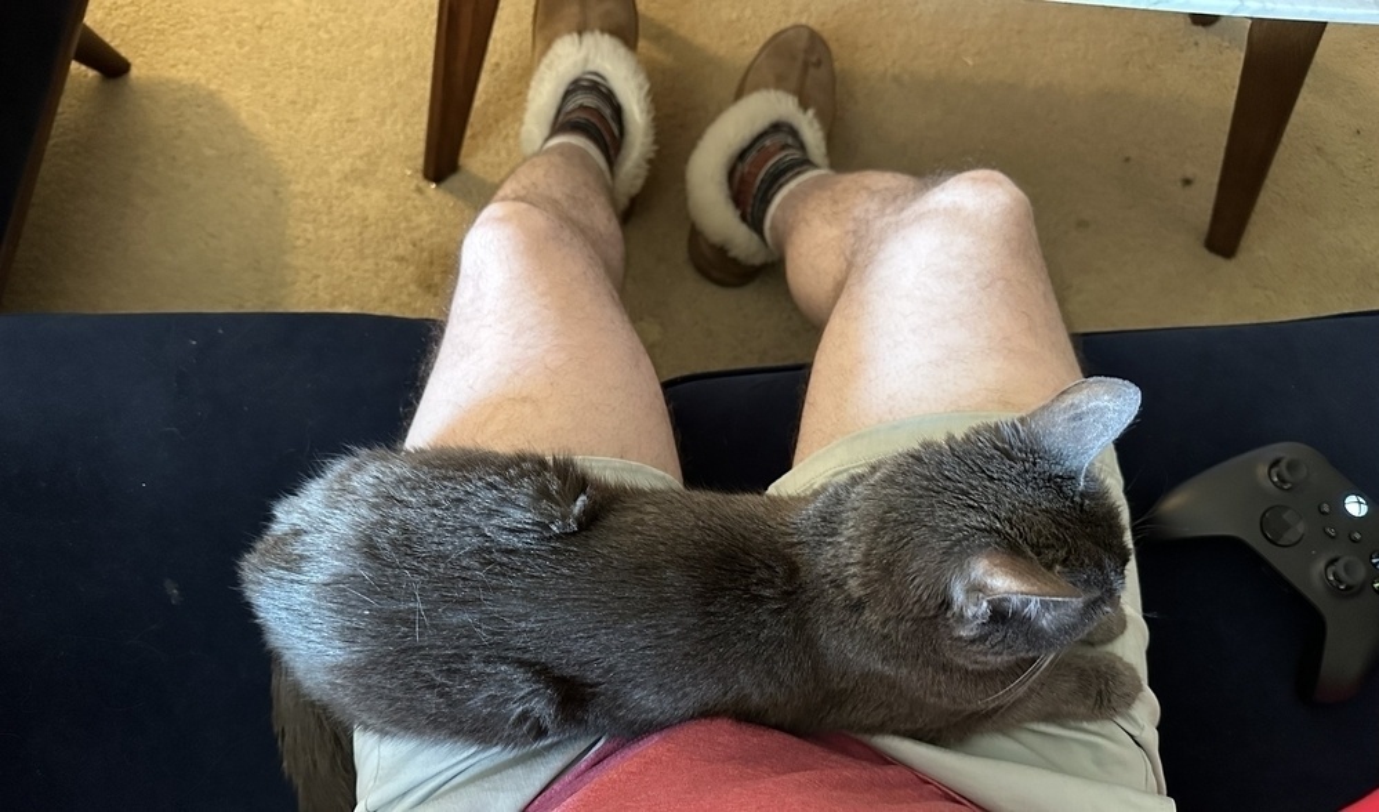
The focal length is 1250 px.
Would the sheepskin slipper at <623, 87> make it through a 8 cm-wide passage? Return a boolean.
false
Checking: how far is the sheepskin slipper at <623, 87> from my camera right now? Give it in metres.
Roughly 1.114 m from the viewpoint.
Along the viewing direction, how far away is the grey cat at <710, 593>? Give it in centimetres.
Close to 68.9 cm.
